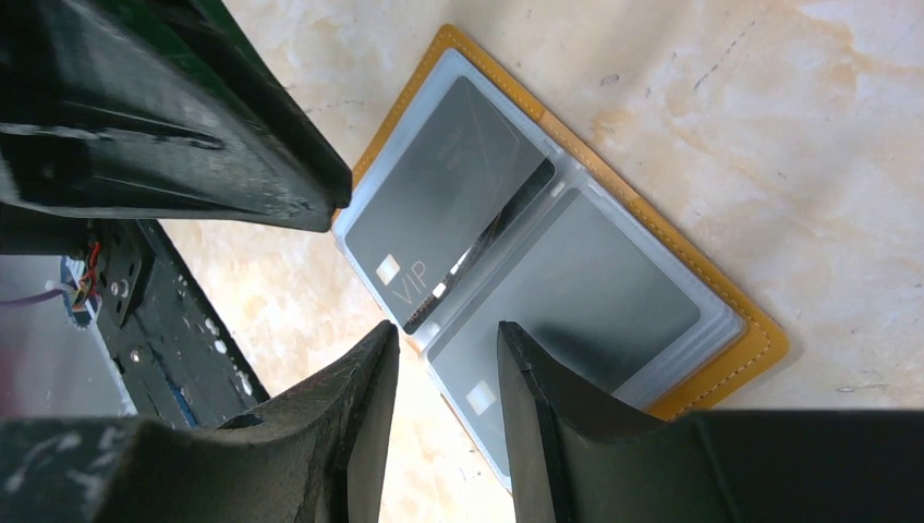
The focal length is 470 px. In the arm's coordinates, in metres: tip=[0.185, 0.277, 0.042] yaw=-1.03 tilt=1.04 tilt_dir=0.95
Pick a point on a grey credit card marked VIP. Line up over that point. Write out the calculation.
Grey credit card marked VIP: pixel (470, 158)
Spot straight below the gripper: (485, 325)
Offset right in the picture ≈ -0.006 m
Offset up in the picture ≈ 0.061 m
Picture right, in the arm's axes = (cos(yaw), sin(yaw)) = (cos(-1.03), sin(-1.03)) = (0.515, -0.857)
Picture up, in the arm's axes = (-sin(yaw), cos(yaw)) = (0.857, 0.515)
Move = offset right · picture right + offset up · picture up = -0.006 · (0.515, -0.857) + 0.061 · (0.857, 0.515) = (0.049, 0.037) m
New position = tip + move = (0.185, 0.277) + (0.049, 0.037) = (0.234, 0.314) m
Distance to move = √(0.049² + 0.037²) = 0.061 m
Lined up before the move (within 0.02 m)? 0.061 ≥ 0.02, so no
